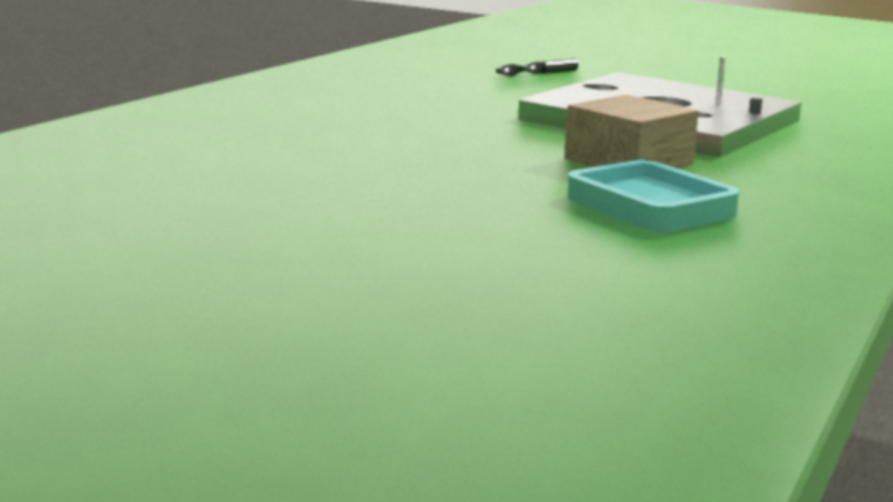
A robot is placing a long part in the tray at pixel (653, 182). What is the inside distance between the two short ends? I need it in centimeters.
6.5 centimetres
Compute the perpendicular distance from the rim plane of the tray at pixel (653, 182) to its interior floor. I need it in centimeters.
0.8 centimetres
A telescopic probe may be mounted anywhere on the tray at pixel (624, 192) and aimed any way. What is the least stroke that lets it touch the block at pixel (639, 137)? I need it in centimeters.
0.9 centimetres
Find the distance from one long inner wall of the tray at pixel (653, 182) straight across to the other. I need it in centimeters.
5.3 centimetres
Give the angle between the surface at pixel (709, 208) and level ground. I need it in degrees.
89°
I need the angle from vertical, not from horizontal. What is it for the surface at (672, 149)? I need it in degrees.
0°
